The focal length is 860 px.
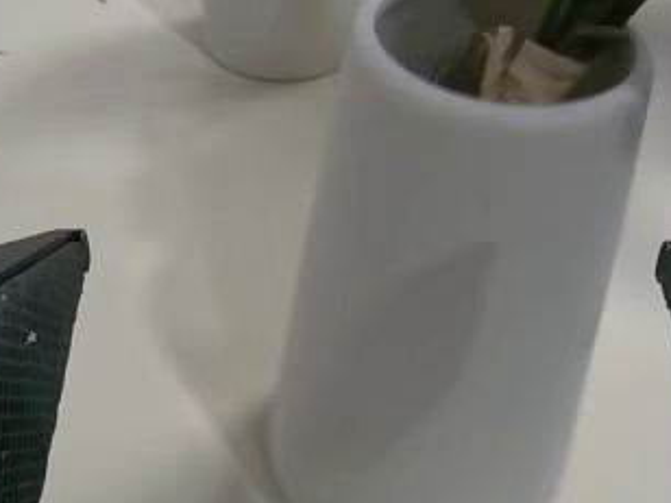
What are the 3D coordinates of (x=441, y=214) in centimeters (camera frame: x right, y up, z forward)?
(2.0, 0.7, 16.2)

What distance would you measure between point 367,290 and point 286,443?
0.055 metres

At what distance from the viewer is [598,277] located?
0.179m

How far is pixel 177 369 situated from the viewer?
0.837ft

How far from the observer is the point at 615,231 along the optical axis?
0.178 metres

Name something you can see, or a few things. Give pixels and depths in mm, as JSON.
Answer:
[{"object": "wide vase", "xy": [458, 271], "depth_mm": 167}]

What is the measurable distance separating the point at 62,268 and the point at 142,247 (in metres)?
0.214

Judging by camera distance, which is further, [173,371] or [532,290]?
[173,371]

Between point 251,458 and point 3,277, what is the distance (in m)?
0.165

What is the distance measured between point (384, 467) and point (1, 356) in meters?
0.129

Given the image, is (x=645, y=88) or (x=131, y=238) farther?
(x=131, y=238)

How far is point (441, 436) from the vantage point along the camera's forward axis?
18.6 centimetres

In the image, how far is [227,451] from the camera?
23.5 centimetres

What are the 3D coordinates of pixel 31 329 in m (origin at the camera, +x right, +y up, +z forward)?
(-0.029, -0.008, 0.083)

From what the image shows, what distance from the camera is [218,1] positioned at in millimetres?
362

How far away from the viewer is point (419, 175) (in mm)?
160

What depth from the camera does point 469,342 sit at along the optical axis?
0.175 metres
